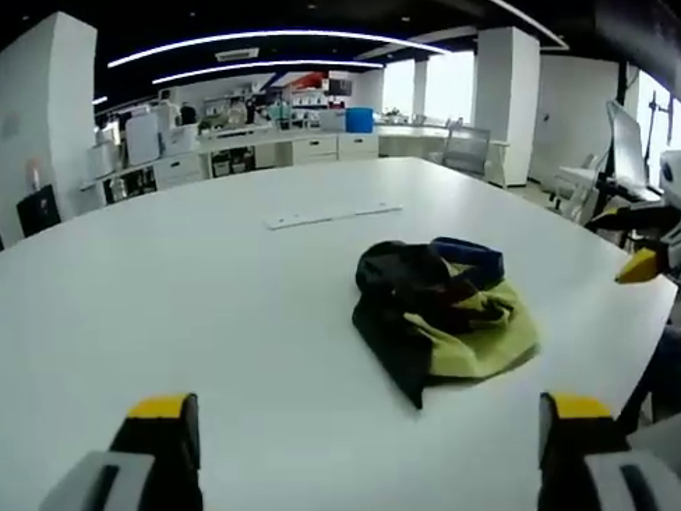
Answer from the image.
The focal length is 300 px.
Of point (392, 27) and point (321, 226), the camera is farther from point (392, 27).
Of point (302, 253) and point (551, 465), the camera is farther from point (302, 253).
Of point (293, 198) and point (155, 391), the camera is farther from point (293, 198).
